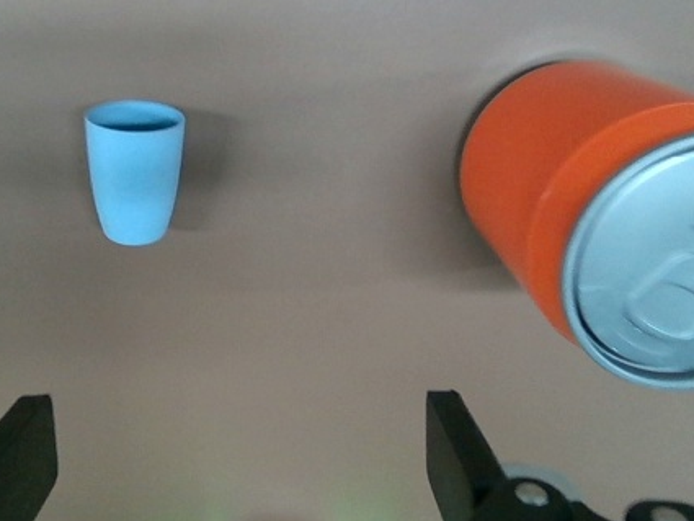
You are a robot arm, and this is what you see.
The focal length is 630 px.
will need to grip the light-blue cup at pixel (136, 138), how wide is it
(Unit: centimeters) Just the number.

7.3

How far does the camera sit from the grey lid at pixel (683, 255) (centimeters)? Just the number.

36.0

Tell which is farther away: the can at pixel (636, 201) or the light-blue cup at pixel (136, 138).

light-blue cup

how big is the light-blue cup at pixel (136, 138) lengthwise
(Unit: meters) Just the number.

0.124

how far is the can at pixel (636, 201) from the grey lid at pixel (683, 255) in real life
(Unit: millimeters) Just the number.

46

